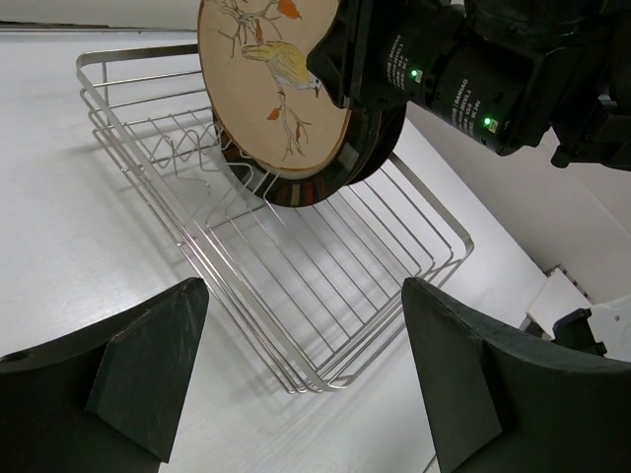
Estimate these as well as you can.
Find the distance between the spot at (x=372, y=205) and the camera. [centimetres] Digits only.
61.8

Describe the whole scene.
A silver wire dish rack sits on a white surface, with plates standing upright toward its far end. The front plate is cream with a dark patterned rim and shows a bird on a branch with orange leaves. A black robotic device with small green lights reaches in from the upper right, and two dark gripper fingers frame the bottom of the view.

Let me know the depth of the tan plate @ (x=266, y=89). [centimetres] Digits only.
38.2

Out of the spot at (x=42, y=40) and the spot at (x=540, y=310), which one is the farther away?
spot at (x=540, y=310)

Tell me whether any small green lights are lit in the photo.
Yes, there are.

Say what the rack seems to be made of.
The rack seems to be made of shiny metal wire.

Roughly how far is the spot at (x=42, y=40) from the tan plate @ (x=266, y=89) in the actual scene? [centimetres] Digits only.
34.7

